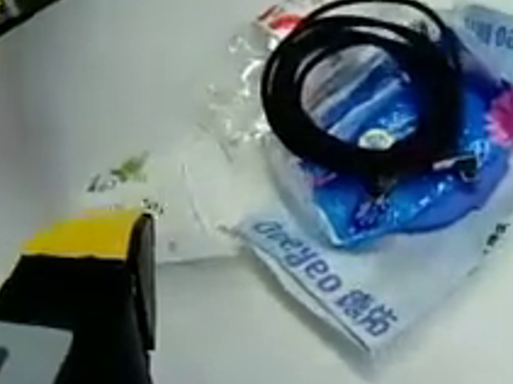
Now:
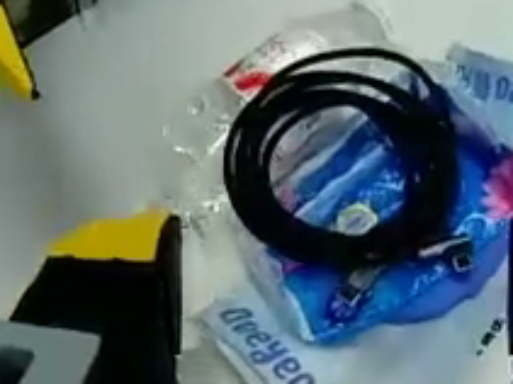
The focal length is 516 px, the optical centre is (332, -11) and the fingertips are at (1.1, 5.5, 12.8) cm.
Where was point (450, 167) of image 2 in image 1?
[456, 100]
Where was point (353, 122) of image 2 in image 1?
[374, 59]
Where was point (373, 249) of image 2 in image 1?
[391, 166]
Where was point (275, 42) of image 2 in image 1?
out of view
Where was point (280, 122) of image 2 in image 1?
[309, 58]
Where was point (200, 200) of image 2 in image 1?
[231, 131]
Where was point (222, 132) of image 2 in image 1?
[258, 66]
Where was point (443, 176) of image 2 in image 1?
[451, 106]
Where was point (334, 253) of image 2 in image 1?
[358, 170]
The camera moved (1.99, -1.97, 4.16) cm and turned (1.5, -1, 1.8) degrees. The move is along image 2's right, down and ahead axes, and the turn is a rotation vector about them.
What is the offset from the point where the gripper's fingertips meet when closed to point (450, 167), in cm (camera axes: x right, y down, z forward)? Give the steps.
Same point in image 1: (456, 100)
Lens distortion: too large to triangulate
Depth ≈ 22.1 cm
Right of the camera ≈ 5.4 cm
Down from the camera ≈ 8.2 cm
Offset = (right, down, depth) − fingertips = (5.4, 8.2, 22.1) − (1.1, 5.5, 12.8) = (4.3, 2.7, 9.3) cm
Is that point where the fingertips would close? no
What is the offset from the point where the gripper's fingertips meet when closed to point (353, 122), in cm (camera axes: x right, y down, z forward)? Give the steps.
Same point in image 1: (374, 59)
Lens distortion: small
Without the rotation = (374, 59) rotated by (-1.5, 1, -1.8) degrees = (386, 71)
Parallax in y = 71 − 122 = -51 px
Pixels from centre = 71 − (-11) = 82 px
Depth = (focal length × move down − pixels from centre × move ahead) ÷ parallax = (516 × (-1.97) − 82 × 4.16) ÷ (-51) = (-1016.52 − 341.12) ÷ (-51) = -1357.64 ÷ (-51) = 26.6 cm
Right of the camera ≈ 1.1 cm
Down from the camera ≈ 7.1 cm
Offset = (right, down, depth) − fingertips = (1.1, 7.1, 26.6) − (1.1, 5.5, 12.8) = (0.0, 1.6, 13.8) cm
Is that point where the fingertips would close? no
